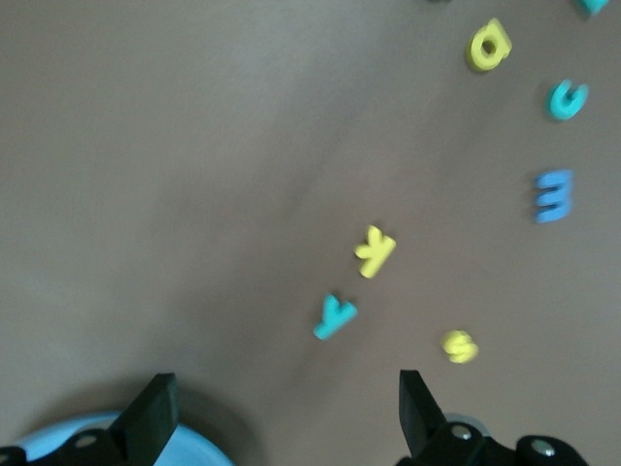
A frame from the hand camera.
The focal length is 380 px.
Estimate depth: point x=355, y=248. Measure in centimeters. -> 27.7 cm.
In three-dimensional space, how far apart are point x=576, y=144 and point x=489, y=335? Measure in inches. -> 6.5 in.
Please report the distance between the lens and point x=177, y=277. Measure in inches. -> 10.3 in.
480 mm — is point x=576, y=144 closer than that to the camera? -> Yes.
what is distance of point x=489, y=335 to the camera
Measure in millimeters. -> 314 mm.
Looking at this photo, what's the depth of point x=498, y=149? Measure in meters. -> 0.274 m.
